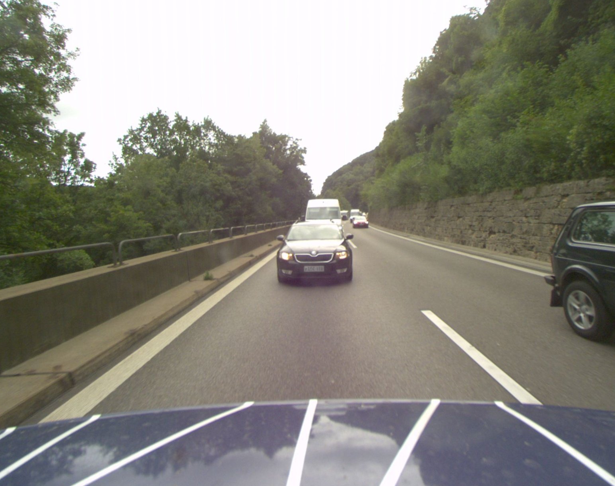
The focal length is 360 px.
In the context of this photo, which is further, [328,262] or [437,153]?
[437,153]

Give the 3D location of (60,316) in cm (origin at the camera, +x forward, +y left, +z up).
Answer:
(441, 292, -86)

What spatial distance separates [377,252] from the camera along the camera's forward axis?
51.9ft

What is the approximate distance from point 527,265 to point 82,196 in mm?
21772

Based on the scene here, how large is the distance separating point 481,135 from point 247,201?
22.2 metres

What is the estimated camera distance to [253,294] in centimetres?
814

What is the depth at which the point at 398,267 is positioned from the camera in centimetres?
1110

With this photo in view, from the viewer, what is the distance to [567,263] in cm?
436

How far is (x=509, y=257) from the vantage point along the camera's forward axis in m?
5.75

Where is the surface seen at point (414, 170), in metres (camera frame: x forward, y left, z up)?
(28.19, -8.51, 5.78)

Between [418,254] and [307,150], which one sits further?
[307,150]

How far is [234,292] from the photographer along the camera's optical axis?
8.44m

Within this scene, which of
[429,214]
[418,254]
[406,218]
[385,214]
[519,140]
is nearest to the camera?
[519,140]

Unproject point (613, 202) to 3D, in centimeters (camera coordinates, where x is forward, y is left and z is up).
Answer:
(799, -691, 91)

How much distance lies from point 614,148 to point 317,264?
25.2 feet

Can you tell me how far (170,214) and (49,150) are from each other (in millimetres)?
14252

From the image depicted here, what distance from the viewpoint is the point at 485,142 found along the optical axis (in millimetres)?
14283

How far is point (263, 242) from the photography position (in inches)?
746

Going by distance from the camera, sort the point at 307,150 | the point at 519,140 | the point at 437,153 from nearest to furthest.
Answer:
1. the point at 519,140
2. the point at 437,153
3. the point at 307,150

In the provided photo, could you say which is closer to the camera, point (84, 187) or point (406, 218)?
point (84, 187)

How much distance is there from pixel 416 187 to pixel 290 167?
114ft

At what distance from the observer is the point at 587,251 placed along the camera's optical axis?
491 centimetres

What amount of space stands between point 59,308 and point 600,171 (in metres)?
11.6
